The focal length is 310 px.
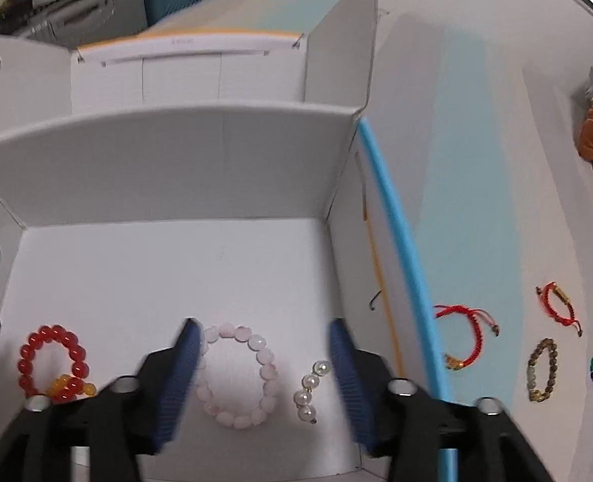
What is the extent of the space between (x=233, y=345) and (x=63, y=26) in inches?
30.44

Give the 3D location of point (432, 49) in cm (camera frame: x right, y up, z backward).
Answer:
(38.0, 51.7, -66.3)

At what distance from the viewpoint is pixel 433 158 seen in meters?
0.387

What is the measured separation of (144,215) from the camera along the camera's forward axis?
25.8cm

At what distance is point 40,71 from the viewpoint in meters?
0.236

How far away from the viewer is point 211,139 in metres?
0.202

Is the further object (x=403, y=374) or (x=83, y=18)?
(x=83, y=18)

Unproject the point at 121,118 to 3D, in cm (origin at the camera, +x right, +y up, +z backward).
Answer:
(-11.6, 8.5, -17.3)

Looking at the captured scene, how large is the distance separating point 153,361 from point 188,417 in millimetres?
139

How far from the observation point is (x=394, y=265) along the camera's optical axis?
153 mm

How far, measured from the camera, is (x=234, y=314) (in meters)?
0.232

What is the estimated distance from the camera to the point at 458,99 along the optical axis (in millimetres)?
528

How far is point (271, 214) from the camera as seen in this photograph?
27.9cm

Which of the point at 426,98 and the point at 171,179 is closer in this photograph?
the point at 171,179

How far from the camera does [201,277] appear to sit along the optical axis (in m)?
0.244

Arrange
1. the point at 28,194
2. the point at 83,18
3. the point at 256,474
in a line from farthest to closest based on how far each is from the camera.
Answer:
the point at 83,18, the point at 28,194, the point at 256,474

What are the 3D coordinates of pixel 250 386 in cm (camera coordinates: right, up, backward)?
(-3.2, -10.5, -20.3)

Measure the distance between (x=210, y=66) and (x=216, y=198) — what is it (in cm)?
23.2

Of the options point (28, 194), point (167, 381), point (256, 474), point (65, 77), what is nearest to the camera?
point (167, 381)

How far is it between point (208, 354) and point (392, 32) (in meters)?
0.878

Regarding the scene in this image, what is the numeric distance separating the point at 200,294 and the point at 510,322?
0.993ft

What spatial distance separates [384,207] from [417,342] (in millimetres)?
73
